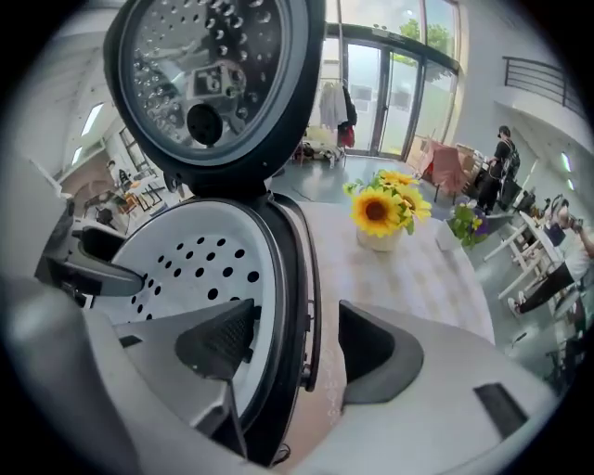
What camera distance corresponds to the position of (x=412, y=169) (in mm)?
2305

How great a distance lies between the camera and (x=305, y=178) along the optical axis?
2108mm

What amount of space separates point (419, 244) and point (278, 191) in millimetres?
1814

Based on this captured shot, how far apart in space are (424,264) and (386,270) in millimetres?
111

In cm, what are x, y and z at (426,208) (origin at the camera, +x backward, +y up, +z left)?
(-19.8, 4.8, -23.4)

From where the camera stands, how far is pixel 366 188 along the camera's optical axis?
0.23 metres

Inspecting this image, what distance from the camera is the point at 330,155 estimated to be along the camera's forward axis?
7.564 ft

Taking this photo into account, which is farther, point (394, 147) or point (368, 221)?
point (394, 147)

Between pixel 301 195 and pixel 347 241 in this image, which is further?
pixel 301 195

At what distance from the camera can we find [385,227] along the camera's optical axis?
22.8 cm

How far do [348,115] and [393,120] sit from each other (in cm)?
120.0

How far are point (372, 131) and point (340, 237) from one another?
3.26 metres

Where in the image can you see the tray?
(195, 260)

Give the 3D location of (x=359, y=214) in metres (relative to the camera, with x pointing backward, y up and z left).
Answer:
(-0.247, 0.037, -0.117)

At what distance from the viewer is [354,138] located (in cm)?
216.6

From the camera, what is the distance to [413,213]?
7.95 inches

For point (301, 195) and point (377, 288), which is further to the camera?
point (301, 195)

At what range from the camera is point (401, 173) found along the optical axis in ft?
7.19
